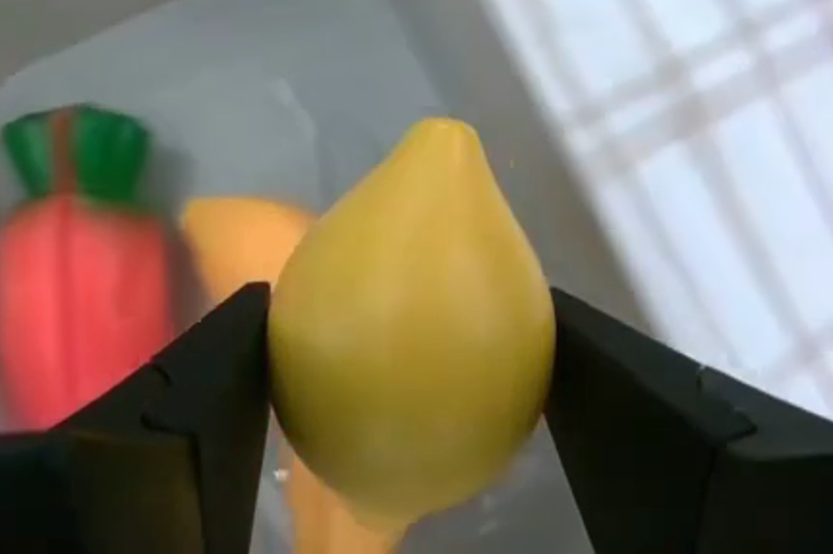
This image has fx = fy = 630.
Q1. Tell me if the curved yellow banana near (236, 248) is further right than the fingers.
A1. Nope.

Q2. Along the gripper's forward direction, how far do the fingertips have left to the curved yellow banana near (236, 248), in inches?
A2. 1.2 inches.

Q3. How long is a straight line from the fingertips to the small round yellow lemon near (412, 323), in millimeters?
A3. 30 millimeters.

